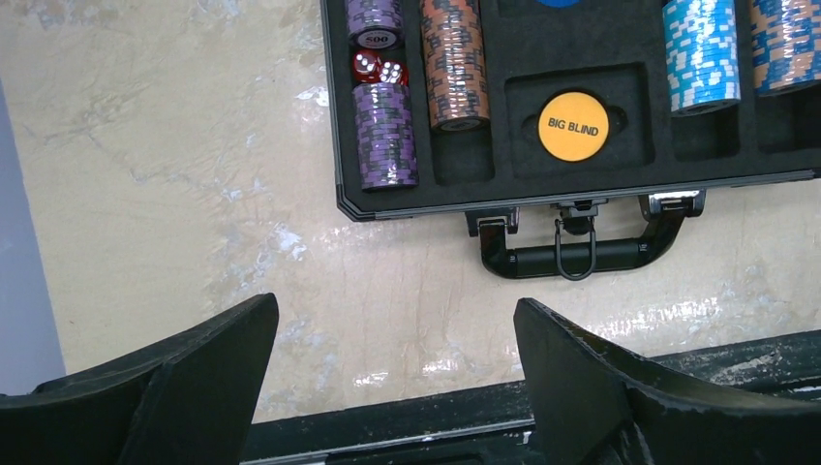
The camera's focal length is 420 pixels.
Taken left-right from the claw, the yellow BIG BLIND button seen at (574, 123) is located 11.9 cm right.
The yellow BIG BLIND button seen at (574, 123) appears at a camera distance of 29.2 cm.
